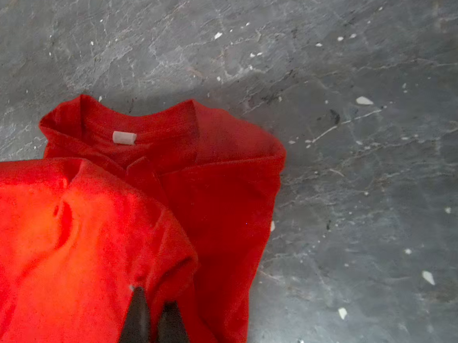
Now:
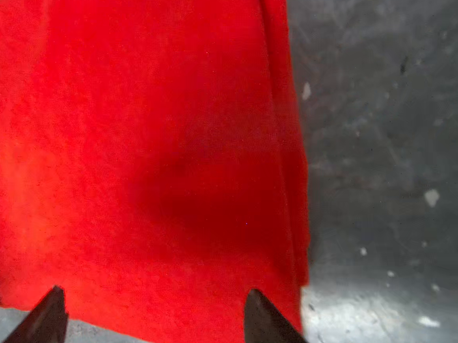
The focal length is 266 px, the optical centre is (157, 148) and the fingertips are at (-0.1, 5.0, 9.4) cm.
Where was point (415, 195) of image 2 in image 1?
[333, 309]
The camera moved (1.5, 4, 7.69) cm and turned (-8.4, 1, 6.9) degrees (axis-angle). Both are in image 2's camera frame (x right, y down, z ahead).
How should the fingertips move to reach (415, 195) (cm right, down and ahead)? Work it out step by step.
In image 1: (333, 309)
Lens distortion: small
Corrected for the turn = (333, 309) rotated by (8.4, -1, -6.9) degrees = (329, 239)
Shift in x = 329 - 415 = -86 px
Pixels from centre = 329 - 157 = 172 px
Depth = (focal length * move right - pixels from centre * move ahead) / shift = (266 * 1.5 - 172 * 7.69) / (-86) = (399 - 1322.68) / (-86) = -923.68 / (-86) = 10.7 cm
Right of the camera: about 10.5 cm
Down from the camera: about 1.8 cm
From the fingertips = (right, down, depth) - fingertips = (10.5, 1.8, 10.7) - (-0.1, 5.0, 9.4) = (10.6, -3.2, 1.3) cm
Would closing now pinch that exact spot? no
